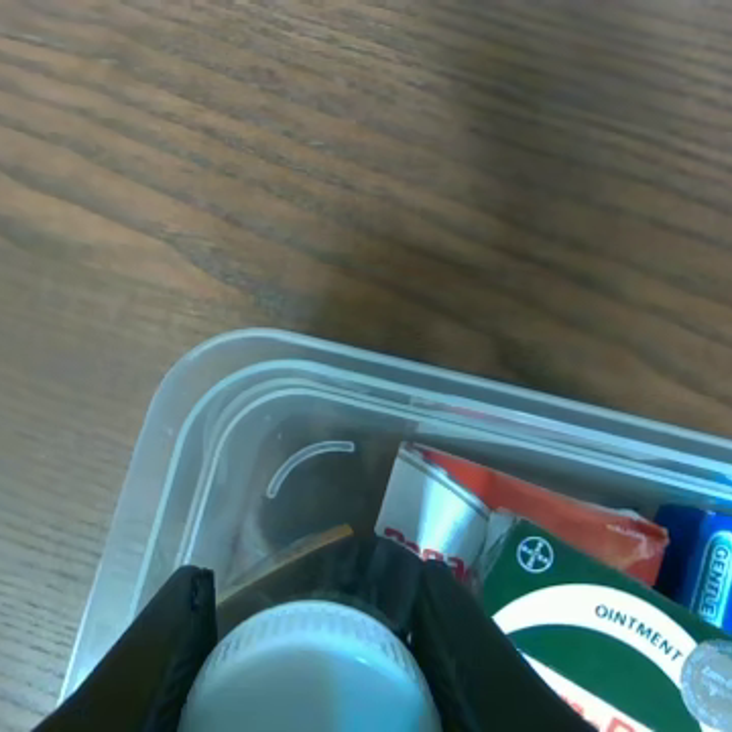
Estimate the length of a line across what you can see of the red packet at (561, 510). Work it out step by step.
Physical size ~ 6.5 cm
Edges: (440, 451), (661, 559)
Size in the image = sqrt((661 - 440)**2 + (559 - 451)**2) = 246 px
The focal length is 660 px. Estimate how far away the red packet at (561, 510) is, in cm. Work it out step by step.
Depth = focal length * physical size / size in the image = 660 * 6.5 / 246 = 17.4 cm
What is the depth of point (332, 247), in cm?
21.7
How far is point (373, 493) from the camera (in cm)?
20.7
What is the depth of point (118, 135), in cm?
22.2
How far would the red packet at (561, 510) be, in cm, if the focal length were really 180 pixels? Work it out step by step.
Depth = focal length * physical size / size in the image = 180 * 6.5 / 246 = 4.8 cm
